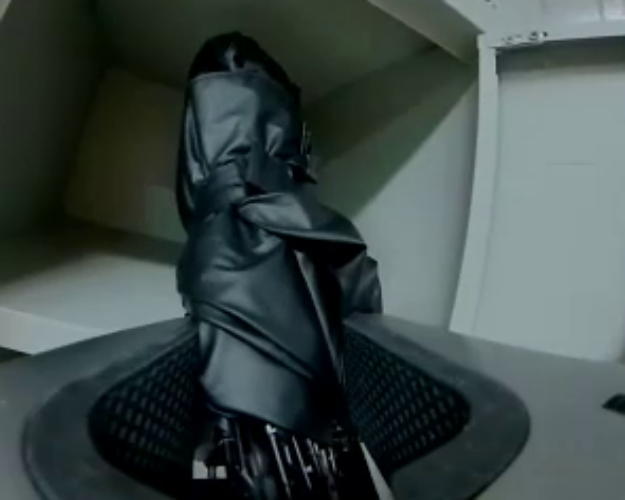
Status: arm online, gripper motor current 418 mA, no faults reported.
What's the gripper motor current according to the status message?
418 mA
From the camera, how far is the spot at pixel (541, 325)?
It's roughly 6.1 in from the lens.
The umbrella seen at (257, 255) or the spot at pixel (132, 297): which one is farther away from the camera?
That's the spot at pixel (132, 297).
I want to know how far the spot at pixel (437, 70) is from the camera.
I'd estimate 8.4 in.
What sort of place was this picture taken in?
It looks like an indoor spot in front of a pale open cabinet or shelf.
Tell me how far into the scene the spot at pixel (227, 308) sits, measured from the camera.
3.5 in or so.
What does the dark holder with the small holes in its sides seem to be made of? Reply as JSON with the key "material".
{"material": "plastic"}
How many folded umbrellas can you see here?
Just one
